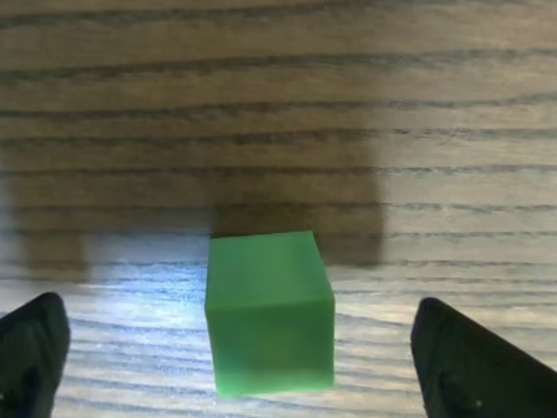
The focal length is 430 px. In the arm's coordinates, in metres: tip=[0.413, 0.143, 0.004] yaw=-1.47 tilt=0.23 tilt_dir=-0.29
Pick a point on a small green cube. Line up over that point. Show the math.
Small green cube: at (270, 311)
Spot straight below the gripper: (241, 314)
Offset right in the picture ≈ 0.006 m
Offset up in the picture ≈ 0.006 m
Picture right, in the arm's axes = (cos(yaw), sin(yaw)) = (cos(-1.47), sin(-1.47)) = (0.101, -0.995)
Picture up, in the arm's axes = (-sin(yaw), cos(yaw)) = (0.995, 0.101)
Move = offset right · picture right + offset up · picture up = 0.006 · (0.101, -0.995) + 0.006 · (0.995, 0.101) = (0.007, -0.005) m
Target = tip + move = (0.413, 0.143) + (0.007, -0.005) = (0.420, 0.138) m
Distance to move = √(0.007² + (-0.005)²) = 0.009 m
Lined up already (within 0.02 m)? 0.009 < 0.02, so yes
